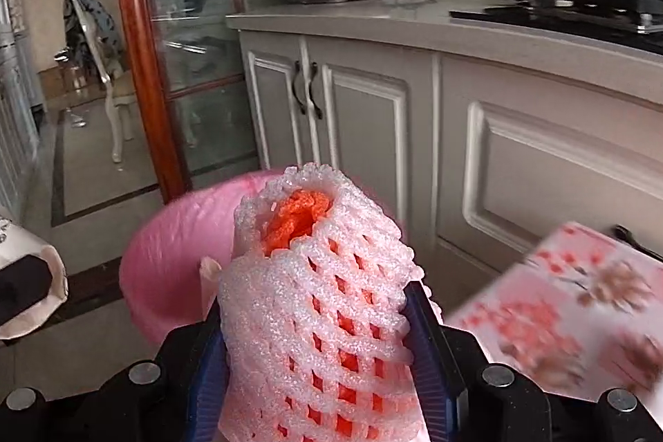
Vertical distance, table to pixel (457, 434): 20 cm
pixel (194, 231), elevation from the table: 5 cm
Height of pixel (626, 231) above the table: 0 cm
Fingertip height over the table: 18 cm
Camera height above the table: 27 cm
